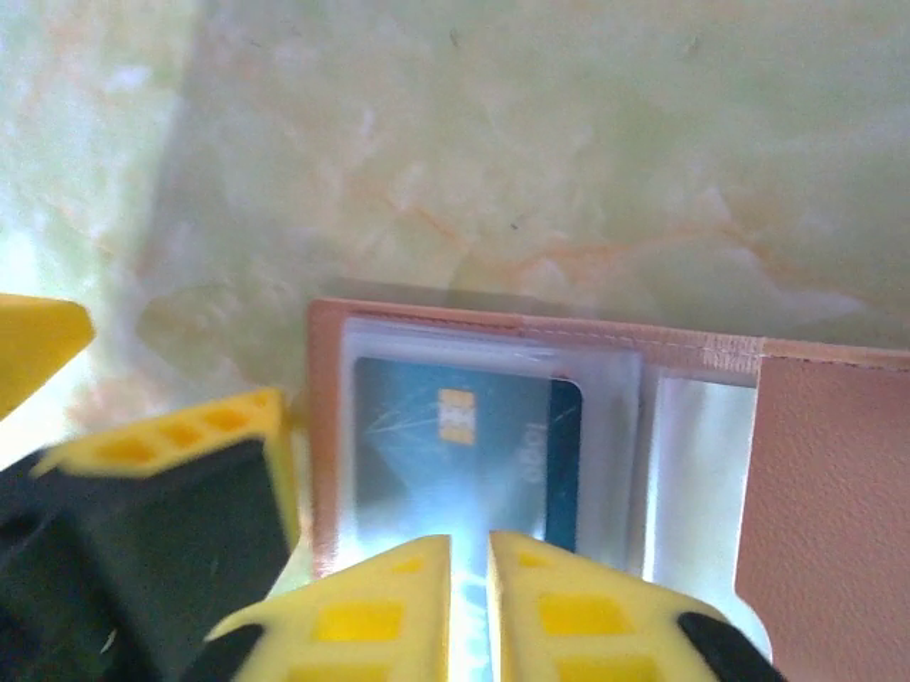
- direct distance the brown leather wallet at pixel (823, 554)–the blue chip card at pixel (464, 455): 6 cm
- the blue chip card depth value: 11 cm
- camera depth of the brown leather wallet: 9 cm
